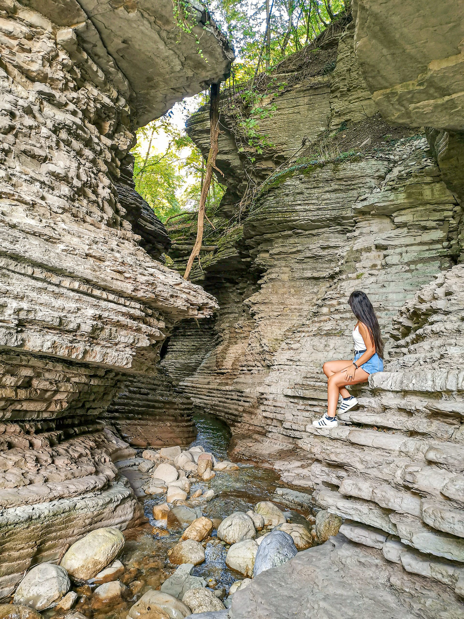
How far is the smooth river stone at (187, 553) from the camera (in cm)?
379.9
